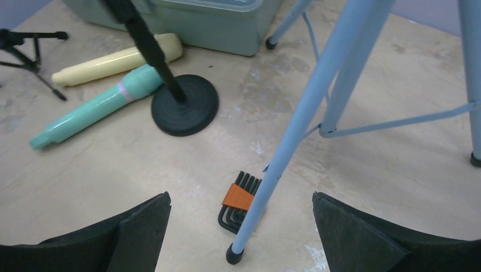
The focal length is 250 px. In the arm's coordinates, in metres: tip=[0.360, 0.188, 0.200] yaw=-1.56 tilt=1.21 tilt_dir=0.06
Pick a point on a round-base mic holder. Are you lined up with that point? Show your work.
Round-base mic holder: at (181, 118)
Where the gripper would land if lowered straight down: (255, 224)
Offset right in the picture ≈ -0.111 m
Offset up in the picture ≈ 0.163 m
Picture right, in the arm's axes = (cos(yaw), sin(yaw)) = (cos(-1.56), sin(-1.56)) = (0.011, -1.000)
Picture up, in the arm's axes = (-sin(yaw), cos(yaw)) = (1.000, 0.011)
Move = offset right · picture right + offset up · picture up = -0.111 · (0.011, -1.000) + 0.163 · (1.000, 0.011) = (0.162, 0.113) m
Target = tip + move = (0.360, 0.188) + (0.162, 0.113) = (0.522, 0.301) m
Length of the move = √(0.162² + 0.113²) = 0.198 m
Lined up (within 0.02 m)? 0.198 ≥ 0.02, so no
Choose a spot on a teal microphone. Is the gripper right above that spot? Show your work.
Teal microphone: at (140, 81)
Where the gripper would land if lowered straight down: (255, 224)
Offset right in the picture ≈ -0.177 m
Offset up in the picture ≈ 0.223 m
Picture right, in the arm's axes = (cos(yaw), sin(yaw)) = (cos(-1.56), sin(-1.56)) = (0.011, -1.000)
Picture up, in the arm's axes = (-sin(yaw), cos(yaw)) = (1.000, 0.011)
Move = offset right · picture right + offset up · picture up = -0.177 · (0.011, -1.000) + 0.223 · (1.000, 0.011) = (0.221, 0.179) m
Target = tip + move = (0.360, 0.188) + (0.221, 0.179) = (0.581, 0.367) m
Length of the move = √(0.221² + 0.179²) = 0.284 m
Lined up (within 0.02 m)? 0.284 ≥ 0.02, so no
